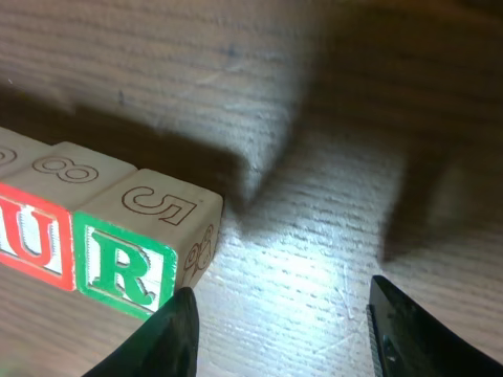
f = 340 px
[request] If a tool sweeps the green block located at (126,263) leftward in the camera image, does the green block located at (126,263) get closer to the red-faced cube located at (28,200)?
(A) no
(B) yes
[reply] B
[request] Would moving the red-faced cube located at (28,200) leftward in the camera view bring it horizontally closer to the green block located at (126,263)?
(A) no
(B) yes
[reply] A
